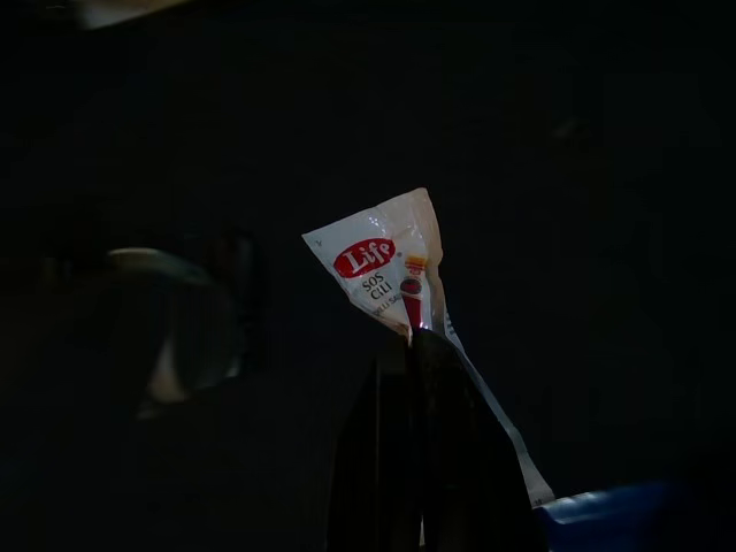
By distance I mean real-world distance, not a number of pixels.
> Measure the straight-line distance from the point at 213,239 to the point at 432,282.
492 mm
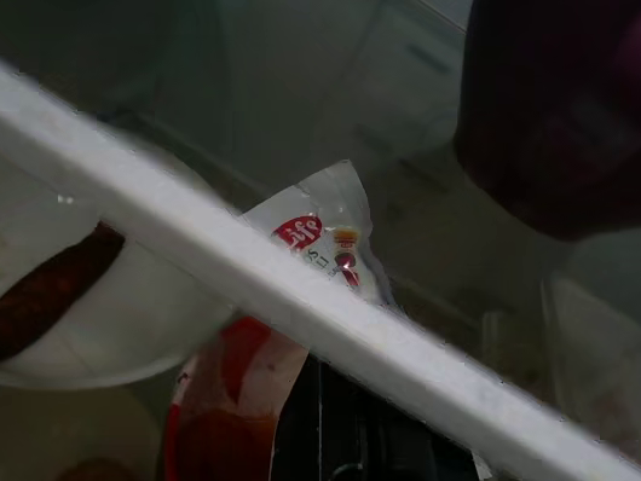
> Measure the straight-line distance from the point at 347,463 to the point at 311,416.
9 mm
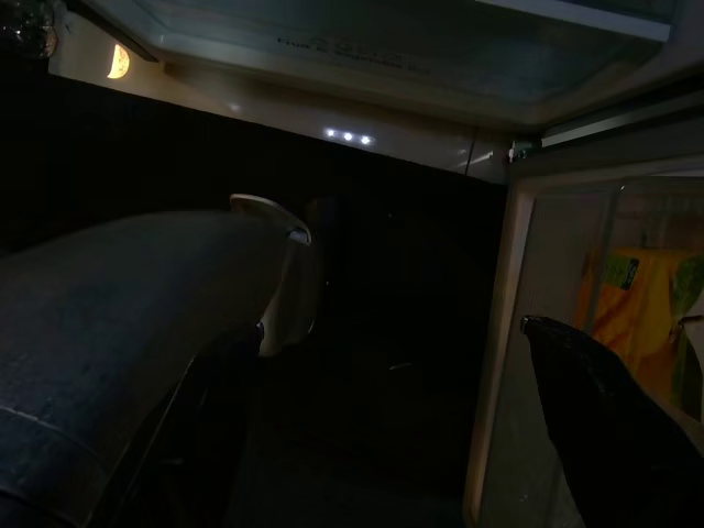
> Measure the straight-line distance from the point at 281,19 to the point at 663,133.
285 mm
